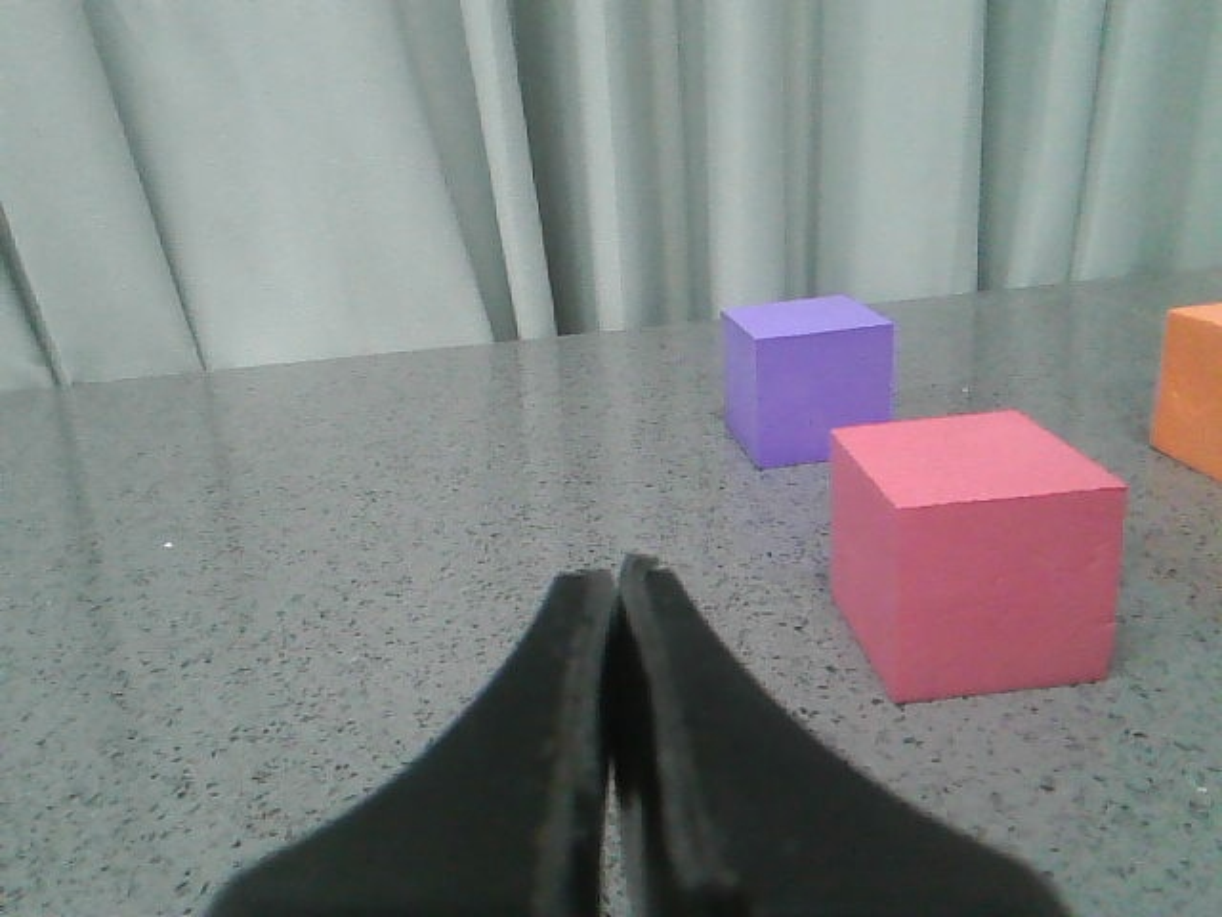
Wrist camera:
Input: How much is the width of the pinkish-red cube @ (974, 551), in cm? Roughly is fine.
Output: I'd estimate 8cm.
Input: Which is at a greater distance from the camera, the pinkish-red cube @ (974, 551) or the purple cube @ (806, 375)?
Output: I think the purple cube.
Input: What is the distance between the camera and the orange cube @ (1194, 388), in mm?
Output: It's about 369mm away.
